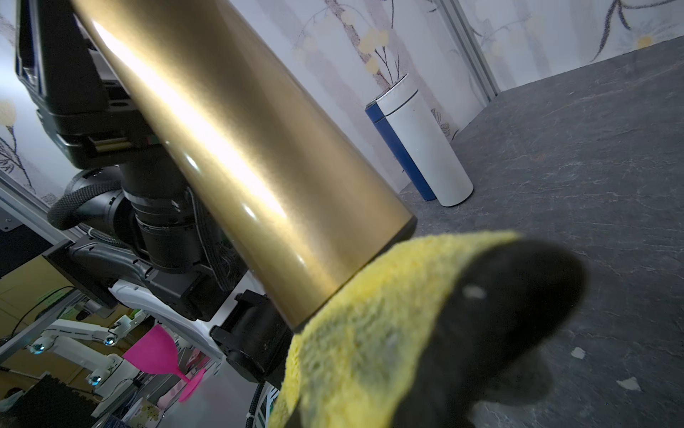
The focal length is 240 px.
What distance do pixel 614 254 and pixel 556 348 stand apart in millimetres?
102

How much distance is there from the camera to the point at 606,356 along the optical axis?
181 millimetres

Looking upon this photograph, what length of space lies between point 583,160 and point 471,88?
44.7cm

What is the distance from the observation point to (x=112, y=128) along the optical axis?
5.23 inches

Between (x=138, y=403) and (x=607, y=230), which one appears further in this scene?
(x=138, y=403)

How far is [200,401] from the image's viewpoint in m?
0.561

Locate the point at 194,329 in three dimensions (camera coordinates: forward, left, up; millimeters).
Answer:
(363, 231, -172)

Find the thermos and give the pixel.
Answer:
(240, 147)

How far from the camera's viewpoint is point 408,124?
1.263 ft

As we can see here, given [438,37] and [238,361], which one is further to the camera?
[438,37]

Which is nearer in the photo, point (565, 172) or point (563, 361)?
point (563, 361)

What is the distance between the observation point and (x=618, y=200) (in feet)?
0.837

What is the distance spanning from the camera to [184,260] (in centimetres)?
21.1

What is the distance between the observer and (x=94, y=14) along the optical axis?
0.282ft

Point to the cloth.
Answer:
(370,326)

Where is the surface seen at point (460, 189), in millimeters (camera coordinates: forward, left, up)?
(423, -199, 29)

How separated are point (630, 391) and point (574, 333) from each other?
0.044m

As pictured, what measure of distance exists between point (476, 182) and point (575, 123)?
0.531ft

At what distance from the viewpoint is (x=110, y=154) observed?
138 millimetres
